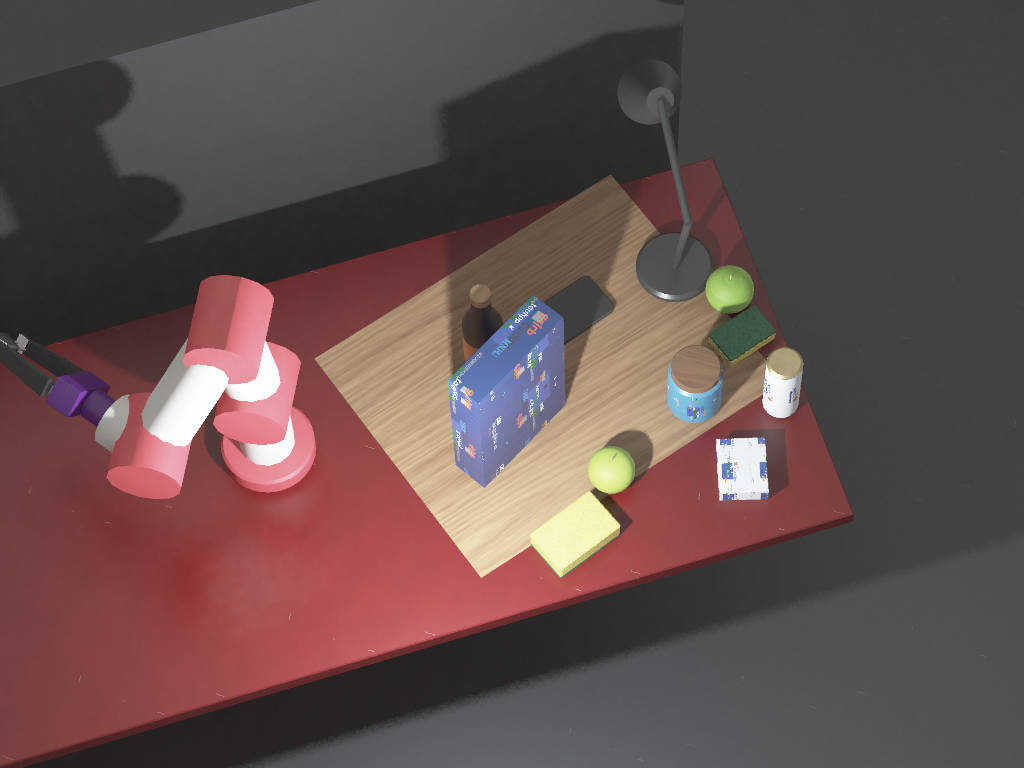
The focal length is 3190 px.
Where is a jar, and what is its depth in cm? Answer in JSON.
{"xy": [695, 384], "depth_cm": 462.8}
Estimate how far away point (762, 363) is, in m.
4.76
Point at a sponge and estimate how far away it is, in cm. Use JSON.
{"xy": [742, 335], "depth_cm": 475.6}
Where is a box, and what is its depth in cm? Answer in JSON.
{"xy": [742, 469], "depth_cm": 465.4}
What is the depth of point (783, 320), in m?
5.49
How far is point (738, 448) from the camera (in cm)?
466.9
